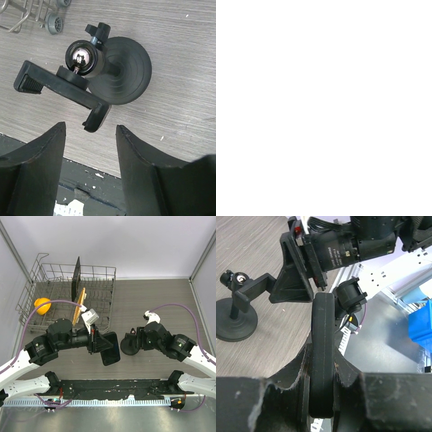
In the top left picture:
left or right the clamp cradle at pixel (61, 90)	left
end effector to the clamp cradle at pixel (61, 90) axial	0.8 centimetres
